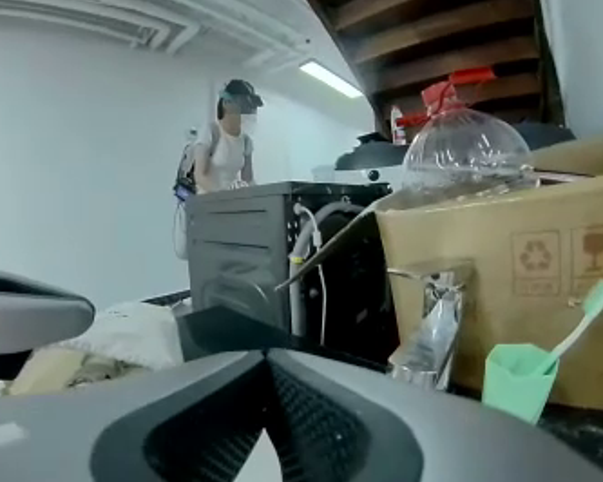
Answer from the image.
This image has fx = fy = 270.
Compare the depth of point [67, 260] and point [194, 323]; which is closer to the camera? point [194, 323]
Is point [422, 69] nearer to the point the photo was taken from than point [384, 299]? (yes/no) no
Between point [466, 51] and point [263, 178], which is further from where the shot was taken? point [263, 178]
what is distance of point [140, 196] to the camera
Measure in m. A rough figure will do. ~1.9 meters
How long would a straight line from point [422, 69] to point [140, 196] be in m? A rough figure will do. ~2.2 meters
